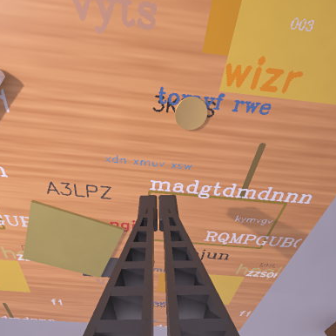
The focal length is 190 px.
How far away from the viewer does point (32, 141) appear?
14.7 centimetres

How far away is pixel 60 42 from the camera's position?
0.383 feet

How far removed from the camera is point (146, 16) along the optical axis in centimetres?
11.4

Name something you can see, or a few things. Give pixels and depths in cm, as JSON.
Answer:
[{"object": "tile", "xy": [69, 239], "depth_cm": 19.9}, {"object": "coin", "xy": [190, 113], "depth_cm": 14.2}]

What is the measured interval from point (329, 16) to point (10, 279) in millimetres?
401

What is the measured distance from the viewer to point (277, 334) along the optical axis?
2068mm

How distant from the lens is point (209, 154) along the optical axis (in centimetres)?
16.2

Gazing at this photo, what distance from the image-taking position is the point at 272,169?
6.77 inches

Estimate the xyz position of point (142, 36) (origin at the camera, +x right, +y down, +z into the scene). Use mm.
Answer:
(-17, -82, 119)

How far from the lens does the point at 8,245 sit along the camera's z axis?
8.00 inches

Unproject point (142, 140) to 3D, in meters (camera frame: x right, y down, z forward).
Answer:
(-0.022, -0.023, 0.152)

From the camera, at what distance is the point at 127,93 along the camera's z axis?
134 mm
